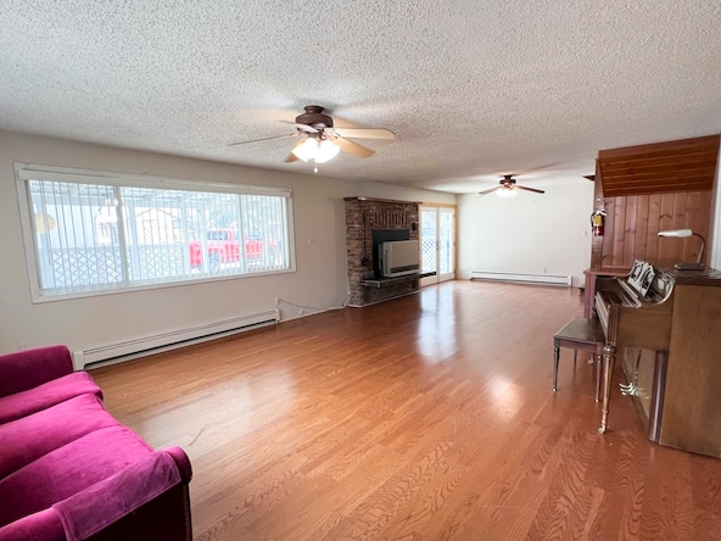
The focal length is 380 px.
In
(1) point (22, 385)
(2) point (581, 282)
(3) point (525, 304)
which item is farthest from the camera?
(2) point (581, 282)

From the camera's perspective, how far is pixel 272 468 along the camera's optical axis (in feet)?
7.00

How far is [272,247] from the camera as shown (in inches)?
215

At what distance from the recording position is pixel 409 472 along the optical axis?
2.05 m

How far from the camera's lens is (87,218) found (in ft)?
12.3

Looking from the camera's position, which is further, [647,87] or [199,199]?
[199,199]

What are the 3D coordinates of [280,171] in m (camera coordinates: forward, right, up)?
(5.42, -1.13, 1.41)

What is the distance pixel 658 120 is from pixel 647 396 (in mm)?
2210

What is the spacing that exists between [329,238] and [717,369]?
4.98m

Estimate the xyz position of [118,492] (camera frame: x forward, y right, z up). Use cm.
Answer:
(120, -76, -70)

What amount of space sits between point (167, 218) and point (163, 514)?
3670 millimetres

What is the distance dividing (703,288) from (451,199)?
24.6 feet

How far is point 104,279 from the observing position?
12.9ft

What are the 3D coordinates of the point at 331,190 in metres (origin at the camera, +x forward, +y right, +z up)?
(6.21, -0.46, 1.30)

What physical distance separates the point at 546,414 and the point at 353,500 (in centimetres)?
154

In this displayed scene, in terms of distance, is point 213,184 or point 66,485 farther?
point 213,184

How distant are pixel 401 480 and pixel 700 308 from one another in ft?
6.25

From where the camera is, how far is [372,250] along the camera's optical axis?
6.69 m

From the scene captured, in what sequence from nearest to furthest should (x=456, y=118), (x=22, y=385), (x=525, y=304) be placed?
(x=22, y=385)
(x=456, y=118)
(x=525, y=304)

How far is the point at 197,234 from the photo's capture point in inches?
183

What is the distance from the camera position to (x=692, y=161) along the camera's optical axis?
3781 millimetres

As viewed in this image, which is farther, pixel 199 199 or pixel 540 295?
pixel 540 295

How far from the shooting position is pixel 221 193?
4.79m
